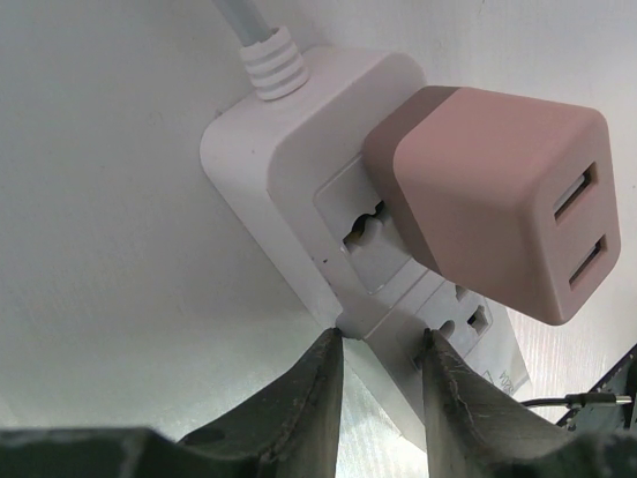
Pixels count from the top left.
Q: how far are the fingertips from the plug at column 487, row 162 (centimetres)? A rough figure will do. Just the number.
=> 8
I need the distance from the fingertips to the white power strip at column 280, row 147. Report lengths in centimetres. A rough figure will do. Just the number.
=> 7
